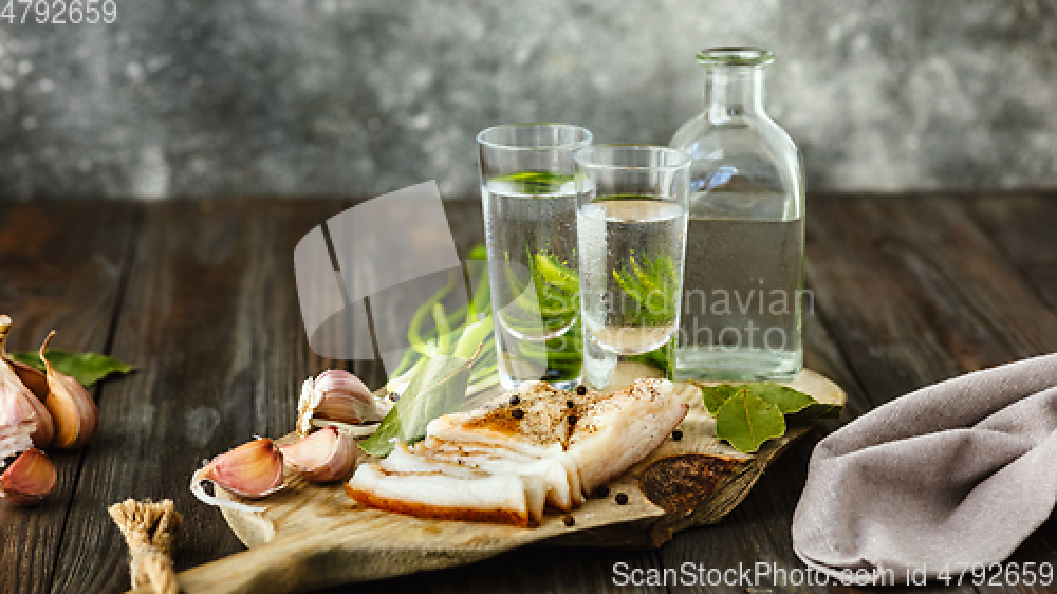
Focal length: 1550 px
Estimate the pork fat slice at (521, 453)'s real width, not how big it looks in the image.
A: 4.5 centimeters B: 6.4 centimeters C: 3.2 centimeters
A
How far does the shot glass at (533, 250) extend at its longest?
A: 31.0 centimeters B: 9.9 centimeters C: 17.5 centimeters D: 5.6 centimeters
B
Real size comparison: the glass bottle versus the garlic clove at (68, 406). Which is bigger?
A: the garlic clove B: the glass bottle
B
